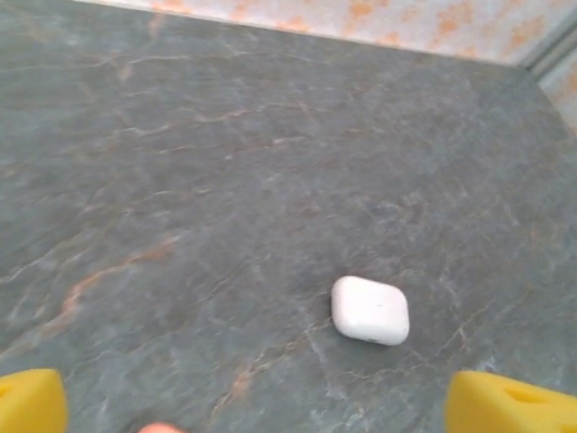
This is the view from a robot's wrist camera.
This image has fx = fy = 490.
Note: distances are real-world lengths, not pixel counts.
[INFO] the spot at (243, 133) → the spot at (410, 316) length: 20.0 centimeters
[INFO] estimated 3D distance, the spot at (221, 352) to the spot at (350, 65): 35.8 centimeters
[INFO] proximity winner the spot at (361, 53) vs the spot at (221, 352): the spot at (221, 352)
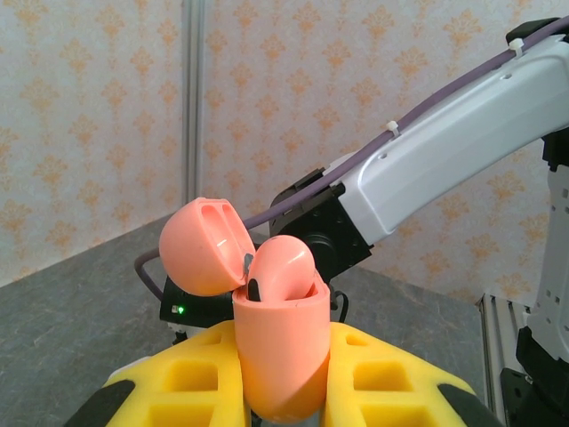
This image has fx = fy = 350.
[INFO] the spot at (191, 158) → the spot at (16, 211) length: 40.5 centimeters
[INFO] estimated 3D distance, the spot at (283, 240) to the spot at (284, 318): 1.8 centimeters
[INFO] proximity winner the spot at (494, 81) vs the spot at (284, 318): the spot at (284, 318)
